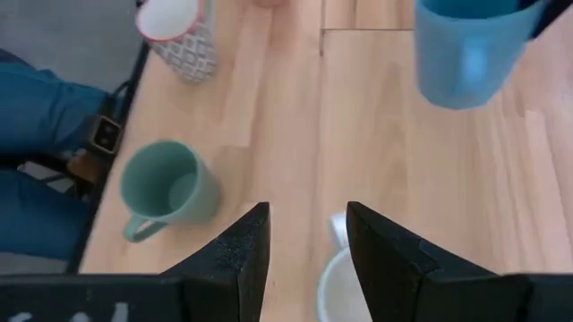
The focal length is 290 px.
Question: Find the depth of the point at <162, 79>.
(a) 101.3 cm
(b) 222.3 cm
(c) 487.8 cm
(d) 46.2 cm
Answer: d

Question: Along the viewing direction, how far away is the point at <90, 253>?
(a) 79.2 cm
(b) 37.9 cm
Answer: b

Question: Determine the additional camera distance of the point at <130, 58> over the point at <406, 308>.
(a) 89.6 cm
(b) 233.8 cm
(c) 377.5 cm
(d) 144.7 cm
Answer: d

